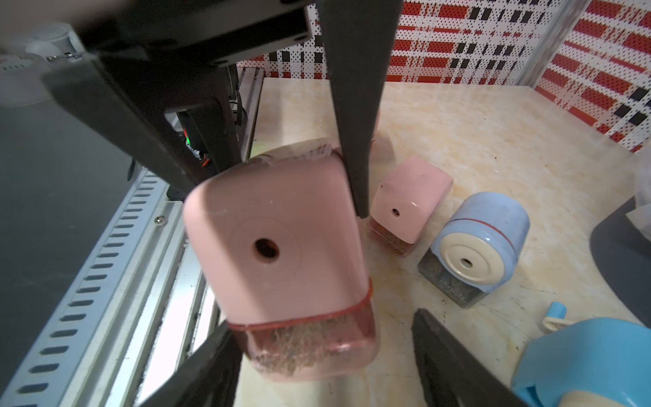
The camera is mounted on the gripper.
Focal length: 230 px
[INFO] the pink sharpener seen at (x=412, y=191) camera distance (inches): 8.3
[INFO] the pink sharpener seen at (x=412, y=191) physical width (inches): 2.1
